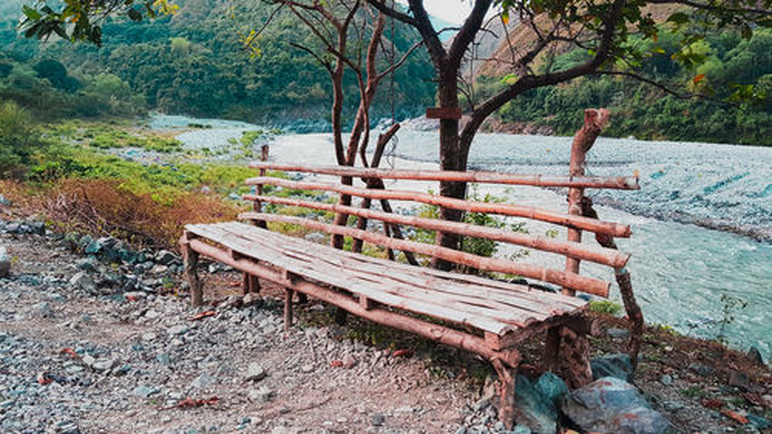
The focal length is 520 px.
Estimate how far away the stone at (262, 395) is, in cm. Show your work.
Edge pixels: (248, 399), (273, 390)
Physical span ≈ 16.5 cm
Span in the image = √((273 - 248)² + (399 - 390)²) = 27 px
Depth = focal length · physical span / span in the image = 520 · 16.5 / 27 = 317.8 cm
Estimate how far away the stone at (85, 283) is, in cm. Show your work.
Edge pixels: (69, 280), (97, 291)
Physical span ≈ 29.4 cm
Span in the image = √((97 - 69)² + (291 - 280)²) = 30 px
Depth = focal length · physical span / span in the image = 520 · 29.4 / 30 = 509.6 cm
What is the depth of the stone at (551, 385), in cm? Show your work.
Edge pixels: (539, 376), (562, 398)
Physical span ≈ 18.3 cm
Span in the image = √((562 - 539)² + (398 - 376)²) = 32 px
Depth = focal length · physical span / span in the image = 520 · 18.3 / 32 = 297.4 cm
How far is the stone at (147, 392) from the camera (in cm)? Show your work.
Edge pixels: (132, 391), (159, 391)
Physical span ≈ 17.9 cm
Span in the image = 159 - 132 = 27 px
Depth = focal length · physical span / span in the image = 520 · 17.9 / 27 = 344.7 cm
